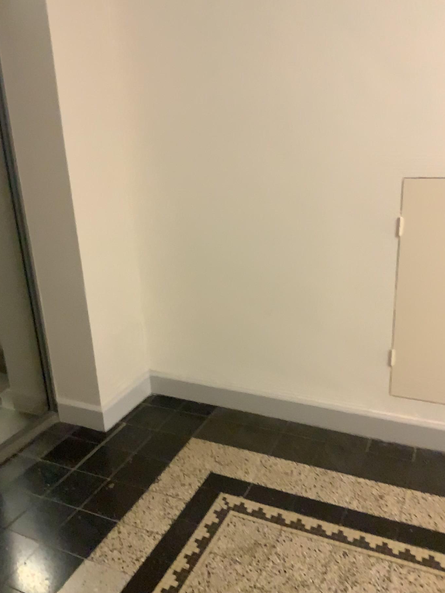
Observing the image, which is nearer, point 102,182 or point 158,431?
point 102,182

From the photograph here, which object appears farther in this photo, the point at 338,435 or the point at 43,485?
the point at 338,435

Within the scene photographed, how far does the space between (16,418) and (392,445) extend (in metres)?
1.99

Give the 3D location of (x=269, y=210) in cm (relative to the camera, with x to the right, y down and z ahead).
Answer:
(22, -40, 244)

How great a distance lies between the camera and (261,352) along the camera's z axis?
106 inches

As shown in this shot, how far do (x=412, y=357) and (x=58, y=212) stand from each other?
174 centimetres

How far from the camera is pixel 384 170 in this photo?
2.16 metres

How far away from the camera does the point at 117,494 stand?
2.25 meters

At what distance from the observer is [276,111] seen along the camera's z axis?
2291mm

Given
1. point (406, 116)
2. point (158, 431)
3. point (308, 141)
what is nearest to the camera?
point (406, 116)

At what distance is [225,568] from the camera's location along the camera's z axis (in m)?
1.84

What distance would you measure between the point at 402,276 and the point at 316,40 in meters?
1.04

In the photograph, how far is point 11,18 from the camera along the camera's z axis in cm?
224

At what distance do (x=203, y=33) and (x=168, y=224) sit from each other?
91cm

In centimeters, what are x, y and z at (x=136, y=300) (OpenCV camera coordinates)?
(-46, 2, 280)

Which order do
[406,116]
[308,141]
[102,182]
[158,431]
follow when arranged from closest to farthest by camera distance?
1. [406,116]
2. [308,141]
3. [102,182]
4. [158,431]

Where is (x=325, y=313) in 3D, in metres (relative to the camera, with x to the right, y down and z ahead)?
(0.48, 0.08, 2.46)

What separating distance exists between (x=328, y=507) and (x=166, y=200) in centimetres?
162

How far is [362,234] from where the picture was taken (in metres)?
2.28

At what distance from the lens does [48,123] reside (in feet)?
7.56

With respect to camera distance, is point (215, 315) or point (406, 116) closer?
point (406, 116)

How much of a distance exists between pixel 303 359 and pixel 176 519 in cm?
96

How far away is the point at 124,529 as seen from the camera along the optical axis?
2.05 m
